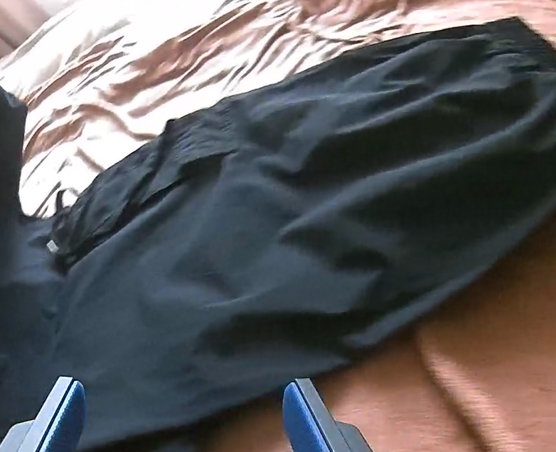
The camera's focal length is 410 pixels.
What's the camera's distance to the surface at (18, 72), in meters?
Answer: 0.949 m
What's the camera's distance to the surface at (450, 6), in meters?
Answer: 0.373 m
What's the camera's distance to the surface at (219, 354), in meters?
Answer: 0.183 m
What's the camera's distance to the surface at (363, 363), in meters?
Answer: 0.175 m
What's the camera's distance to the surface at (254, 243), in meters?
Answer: 0.221 m
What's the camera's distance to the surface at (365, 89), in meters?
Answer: 0.275 m
